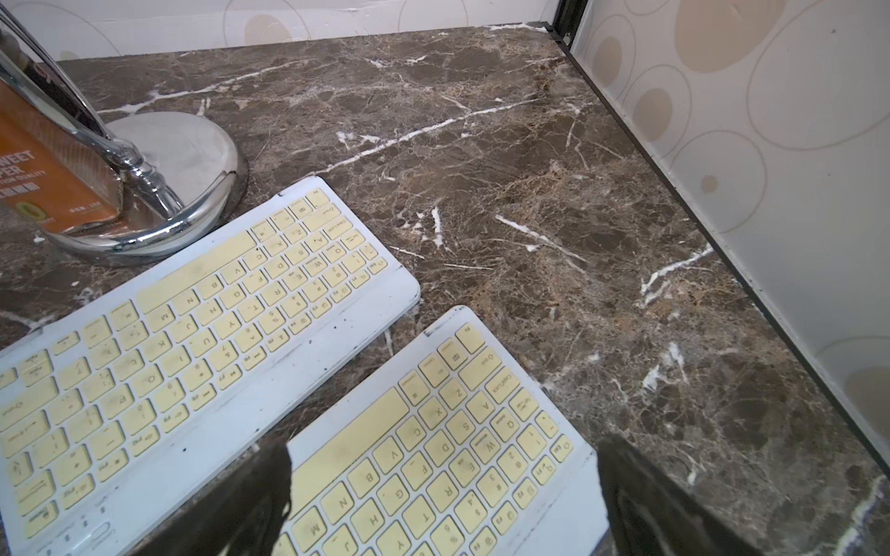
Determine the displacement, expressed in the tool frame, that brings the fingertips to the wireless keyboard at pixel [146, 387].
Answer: Left by 18.4 centimeters / down by 5.5 centimeters / forward by 7.9 centimeters.
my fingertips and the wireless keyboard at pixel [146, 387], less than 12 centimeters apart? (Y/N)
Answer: N.
